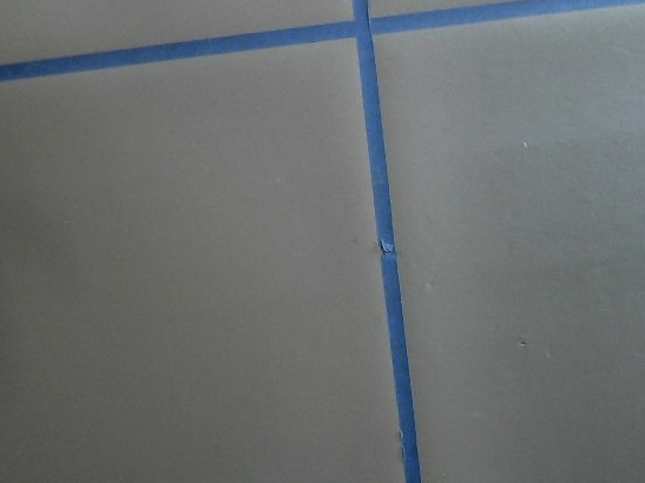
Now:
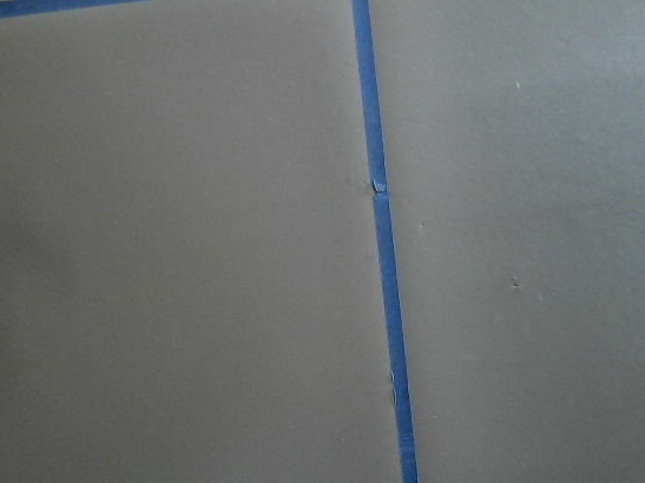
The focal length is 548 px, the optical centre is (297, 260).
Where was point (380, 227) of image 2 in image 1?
[388, 286]
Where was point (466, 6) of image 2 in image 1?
[473, 67]
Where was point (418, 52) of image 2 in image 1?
[425, 112]
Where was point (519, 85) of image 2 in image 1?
[526, 144]
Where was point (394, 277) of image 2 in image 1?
[402, 335]
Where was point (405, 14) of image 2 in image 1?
[412, 75]
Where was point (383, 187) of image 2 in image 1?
[391, 247]
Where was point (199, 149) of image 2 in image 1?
[208, 209]
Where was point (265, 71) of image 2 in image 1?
[273, 132]
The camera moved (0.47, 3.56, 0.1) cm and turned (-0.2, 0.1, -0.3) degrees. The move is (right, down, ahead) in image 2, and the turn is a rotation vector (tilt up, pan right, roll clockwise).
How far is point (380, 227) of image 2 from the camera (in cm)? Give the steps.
In image 1: (388, 286)
Lens distortion: small
With the camera's turn undone = (388, 286) rotated by (0.2, -0.1, 0.3) degrees = (387, 285)
Disparity in y = 285 - 227 = 58 px
Pixels from centre = 285 - 260 = 25 px
Depth = (focal length * move down - pixels from centre * move ahead) / disparity = (548 * 3.56 - 25 * 0.1) / 58 = (1950.88 - 2.5) / 58 = 1948.38 / 58 = 33.6 cm
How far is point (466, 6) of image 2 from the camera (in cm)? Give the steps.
In image 1: (473, 67)
Lens distortion: small
With the camera's turn undone = (473, 67) rotated by (0.2, -0.1, 0.3) degrees = (473, 66)
Disparity in y = 66 - 6 = 60 px
Pixels from centre = 66 - 260 = -194 px
Depth = (focal length * move down - pixels from centre * move ahead) / disparity = (548 * 3.56 - (-194) * 0.1) / 60 = (1950.88 - (-19.4)) / 60 = 1970.28 / 60 = 32.8 cm
